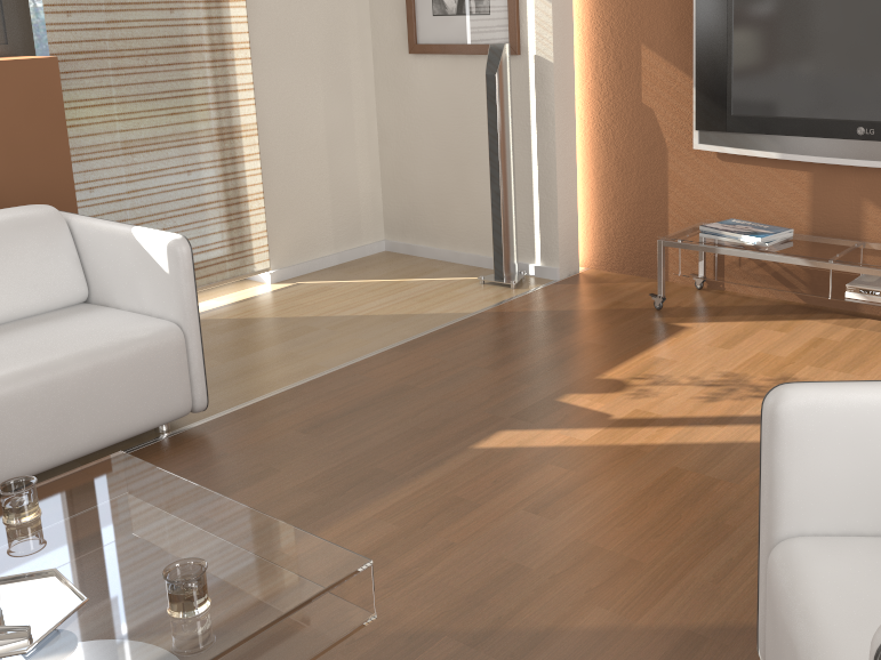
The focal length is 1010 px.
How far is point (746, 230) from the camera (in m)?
4.357
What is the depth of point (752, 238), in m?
4.360
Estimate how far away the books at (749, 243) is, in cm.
437.1
